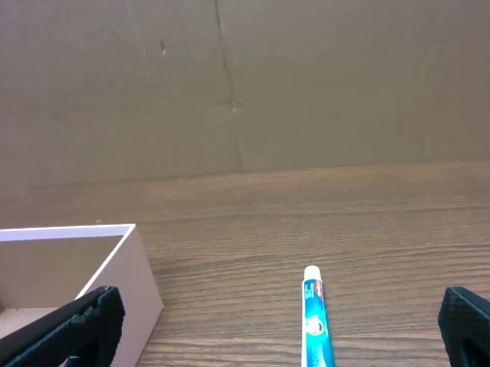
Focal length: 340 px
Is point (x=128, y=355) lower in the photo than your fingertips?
Yes.
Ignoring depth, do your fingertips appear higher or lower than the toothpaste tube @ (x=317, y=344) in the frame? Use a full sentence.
In the frame, the fingertips appear higher than the toothpaste tube @ (x=317, y=344).
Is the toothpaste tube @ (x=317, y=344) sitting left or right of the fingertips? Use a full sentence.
For alignment with the toothpaste tube @ (x=317, y=344), the direction of travel is right.
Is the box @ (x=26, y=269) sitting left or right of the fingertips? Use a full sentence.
For alignment with the box @ (x=26, y=269), the direction of travel is left.
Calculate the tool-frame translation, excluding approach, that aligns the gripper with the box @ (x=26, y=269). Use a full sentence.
The gripper should go 258 mm to the left and 149 mm down.
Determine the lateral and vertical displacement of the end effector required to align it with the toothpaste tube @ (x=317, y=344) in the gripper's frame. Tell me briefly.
It's 33 mm to the right and 162 mm down.
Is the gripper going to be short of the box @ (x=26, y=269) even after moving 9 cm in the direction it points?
Yes.
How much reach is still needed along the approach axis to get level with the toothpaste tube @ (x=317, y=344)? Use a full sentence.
The approach-axis offset between the TCP and the toothpaste tube @ (x=317, y=344) is 122 mm.
